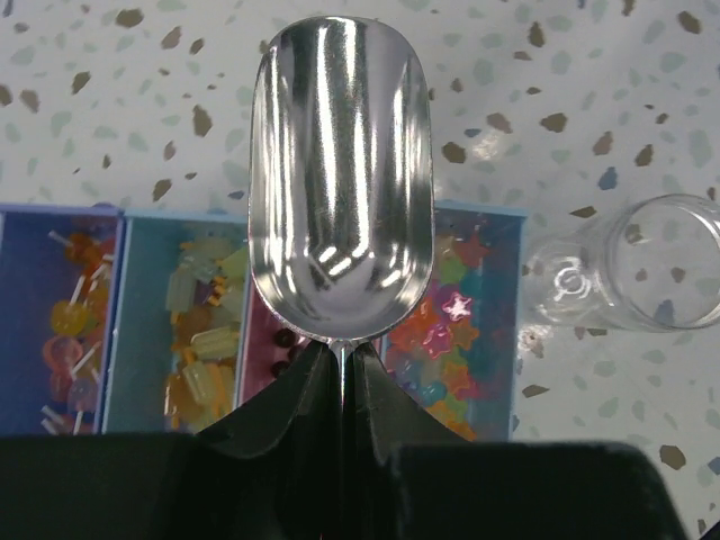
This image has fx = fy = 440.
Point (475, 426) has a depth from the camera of 289 mm.
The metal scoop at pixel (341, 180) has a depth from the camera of 131 mm.
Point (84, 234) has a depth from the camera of 297 mm.
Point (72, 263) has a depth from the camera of 298 mm.
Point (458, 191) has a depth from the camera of 317 mm.
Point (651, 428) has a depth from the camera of 299 mm.
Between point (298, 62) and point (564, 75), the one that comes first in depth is point (298, 62).
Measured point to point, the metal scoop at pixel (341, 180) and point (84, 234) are 249 mm apart.
